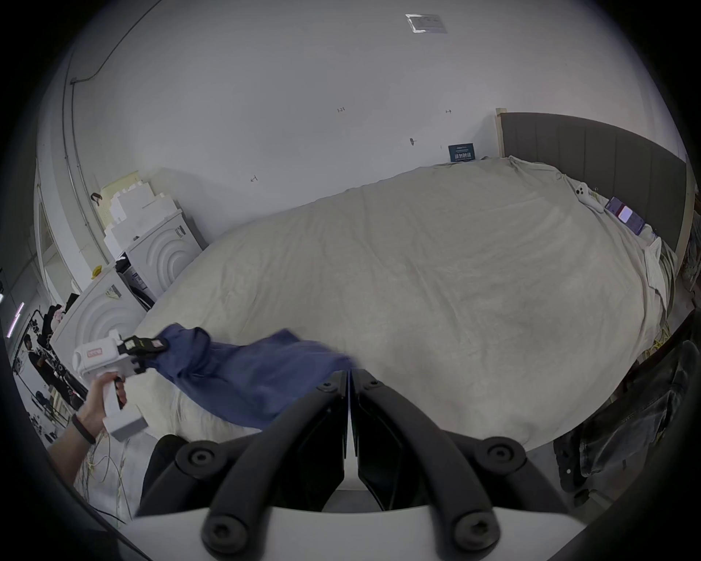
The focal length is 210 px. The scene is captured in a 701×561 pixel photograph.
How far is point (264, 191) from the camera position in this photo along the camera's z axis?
1176mm

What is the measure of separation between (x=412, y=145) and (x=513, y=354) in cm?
120.3

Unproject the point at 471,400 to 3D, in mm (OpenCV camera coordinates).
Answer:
(140, 138, 188)

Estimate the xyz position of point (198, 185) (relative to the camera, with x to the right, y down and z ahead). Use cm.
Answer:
(-107.5, -67.1, 110.7)

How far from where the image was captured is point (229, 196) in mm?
1177

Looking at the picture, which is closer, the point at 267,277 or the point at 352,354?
the point at 352,354

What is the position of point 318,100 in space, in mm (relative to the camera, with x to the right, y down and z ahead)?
(-180, -999, 855)

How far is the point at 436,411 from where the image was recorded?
19.4cm

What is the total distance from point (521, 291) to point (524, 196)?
443mm

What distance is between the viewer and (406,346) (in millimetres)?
272

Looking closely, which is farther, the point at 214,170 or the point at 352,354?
the point at 214,170

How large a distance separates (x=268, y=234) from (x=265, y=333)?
1.949 feet

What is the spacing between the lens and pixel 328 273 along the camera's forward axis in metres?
0.47

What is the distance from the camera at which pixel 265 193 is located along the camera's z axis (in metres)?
1.18

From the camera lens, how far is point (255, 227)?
104.8 centimetres

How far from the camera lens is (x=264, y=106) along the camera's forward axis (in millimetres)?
847

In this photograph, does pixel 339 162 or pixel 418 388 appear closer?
pixel 418 388

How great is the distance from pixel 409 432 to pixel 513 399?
223mm

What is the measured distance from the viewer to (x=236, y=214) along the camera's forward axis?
125.7 cm

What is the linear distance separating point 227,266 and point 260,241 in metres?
0.17

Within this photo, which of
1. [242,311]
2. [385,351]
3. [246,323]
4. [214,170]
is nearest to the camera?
[385,351]

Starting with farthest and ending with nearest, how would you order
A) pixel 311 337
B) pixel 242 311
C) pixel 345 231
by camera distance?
pixel 345 231
pixel 242 311
pixel 311 337

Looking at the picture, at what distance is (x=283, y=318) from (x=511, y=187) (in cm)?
81.8
